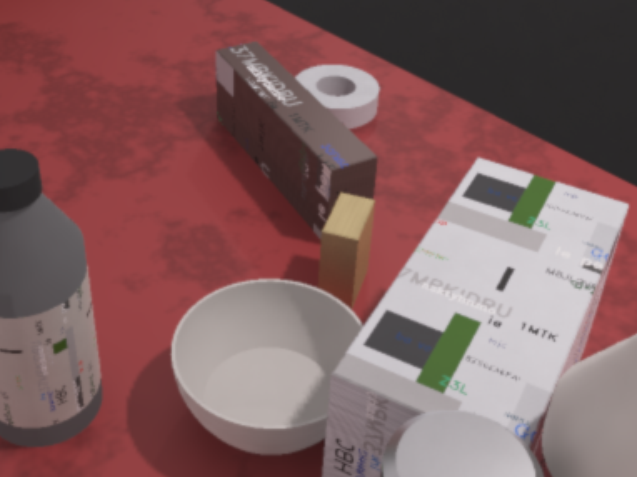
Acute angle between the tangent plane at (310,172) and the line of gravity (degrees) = 0 degrees
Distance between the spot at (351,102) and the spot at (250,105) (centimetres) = 9 centimetres
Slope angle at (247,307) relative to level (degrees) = 73 degrees
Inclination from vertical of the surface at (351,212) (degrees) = 90 degrees
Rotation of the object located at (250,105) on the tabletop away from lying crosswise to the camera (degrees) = 60 degrees
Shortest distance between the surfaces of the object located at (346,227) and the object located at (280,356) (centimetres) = 3 centimetres
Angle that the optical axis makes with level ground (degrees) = 40 degrees
